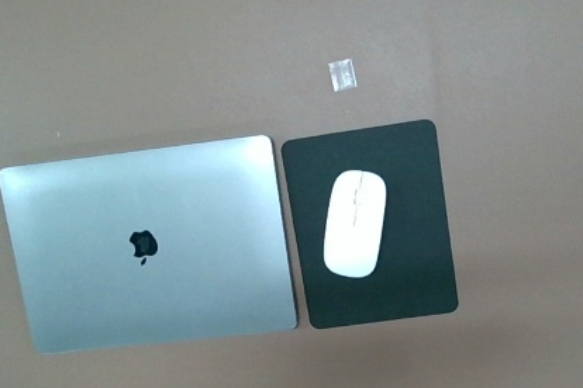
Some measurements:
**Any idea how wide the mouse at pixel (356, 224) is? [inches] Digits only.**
2.3

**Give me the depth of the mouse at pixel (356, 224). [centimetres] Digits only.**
57.0

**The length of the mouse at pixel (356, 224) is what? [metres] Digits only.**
0.111

